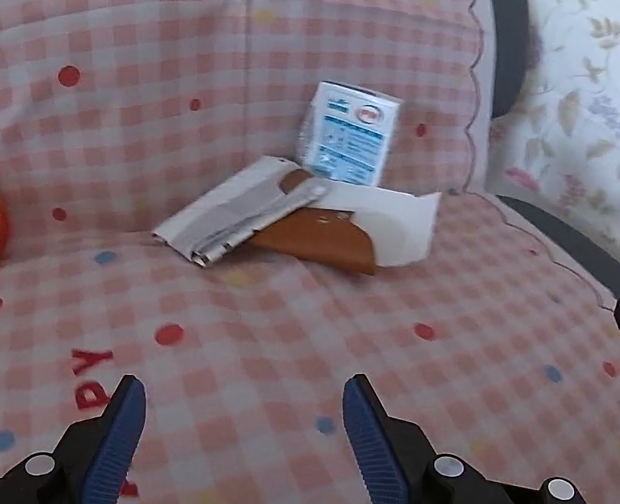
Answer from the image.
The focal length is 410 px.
Determine the distance from the brown leather sheath at pixel [320, 240] to the folded newspaper at pixel [228, 222].
[A] 2.6 inches
[B] 5.1 inches
[C] 10.1 inches
[D] 1.3 inches
=> A
Which sits in front relative to the camera, the spot at pixel [266, 461] or the white paper sheet at pixel [397, 222]?
[A] the white paper sheet at pixel [397, 222]
[B] the spot at pixel [266, 461]
=> B
Which has the larger distance to the camera, the folded newspaper at pixel [228, 222] or the spot at pixel [252, 451]?
[A] the spot at pixel [252, 451]
[B] the folded newspaper at pixel [228, 222]
=> B
Give an estimate of the distance between the white paper sheet at pixel [397, 222] and the spot at pixel [535, 90].
[A] 42.3 inches
[B] 21.0 inches
=> B
closer to camera: the spot at pixel [228, 430] or the brown leather sheath at pixel [320, 240]?
[A] the spot at pixel [228, 430]
[B] the brown leather sheath at pixel [320, 240]
=> A
Depth comparison between the spot at pixel [16, 299] and the spot at pixel [91, 494]: which is farther?
[A] the spot at pixel [91, 494]
[B] the spot at pixel [16, 299]
=> B
